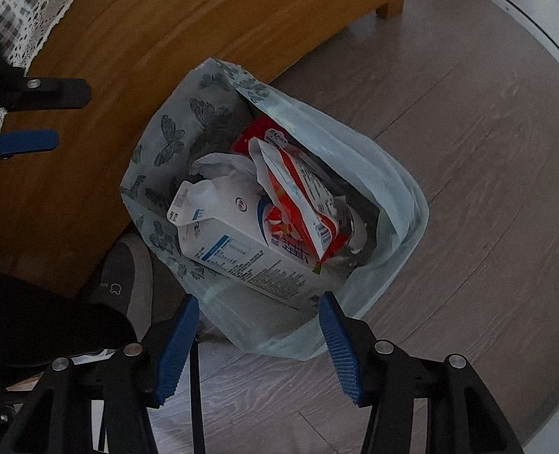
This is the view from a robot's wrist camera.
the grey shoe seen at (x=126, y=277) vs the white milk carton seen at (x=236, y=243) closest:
the white milk carton
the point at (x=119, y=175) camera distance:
33 centimeters
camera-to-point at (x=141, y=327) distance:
44 centimeters
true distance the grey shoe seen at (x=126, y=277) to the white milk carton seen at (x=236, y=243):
32 centimeters
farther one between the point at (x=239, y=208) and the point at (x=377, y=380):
the point at (x=239, y=208)
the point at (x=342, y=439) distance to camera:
36 centimeters
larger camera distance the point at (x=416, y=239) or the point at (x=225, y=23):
the point at (x=225, y=23)
